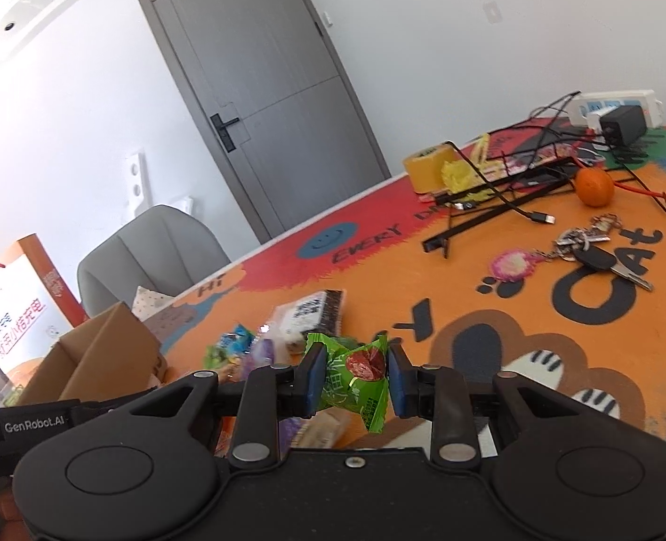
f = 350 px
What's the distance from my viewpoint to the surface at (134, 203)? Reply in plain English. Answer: Maybe 172.3 centimetres.
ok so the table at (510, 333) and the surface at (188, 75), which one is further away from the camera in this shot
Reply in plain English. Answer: The farther one is the surface at (188, 75).
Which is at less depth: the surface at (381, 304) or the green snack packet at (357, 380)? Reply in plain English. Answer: Looks like the green snack packet at (357, 380).
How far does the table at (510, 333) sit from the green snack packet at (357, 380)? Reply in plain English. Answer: Roughly 14.5 centimetres in a straight line.
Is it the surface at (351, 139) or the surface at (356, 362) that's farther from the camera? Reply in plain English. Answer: My answer is the surface at (351, 139).
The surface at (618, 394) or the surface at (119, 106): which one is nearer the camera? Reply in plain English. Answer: The surface at (618, 394), it seems.
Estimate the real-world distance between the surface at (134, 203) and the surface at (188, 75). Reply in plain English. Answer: Looks like 76.7 centimetres.
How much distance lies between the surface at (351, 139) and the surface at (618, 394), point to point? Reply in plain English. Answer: I'd say 198.6 centimetres.
